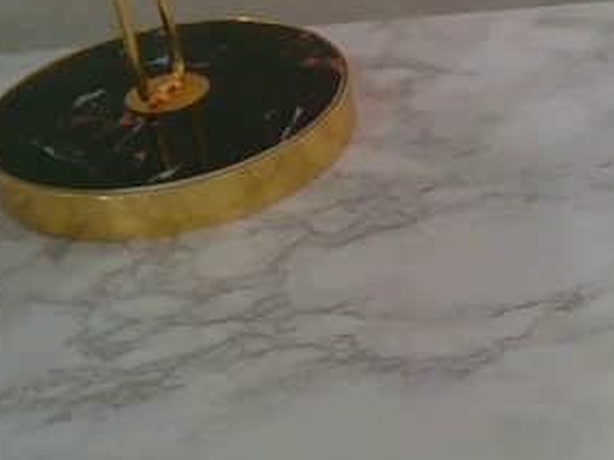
Prompt: point [548, 217] vs point [208, 93], which is further away
Response: Point [208, 93].

Prompt: point [195, 223] vs point [569, 52], which is further away
Response: Point [569, 52].

Prompt: Tell me how far into the scene point [52, 137] sits, measured from the camera.
Response: Approximately 0.354m.

Prompt: Depth to point [85, 72], please.
Response: Approximately 0.401m.

Prompt: Between point [85, 72] and point [541, 111], how far is it?
Response: Approximately 0.204m.

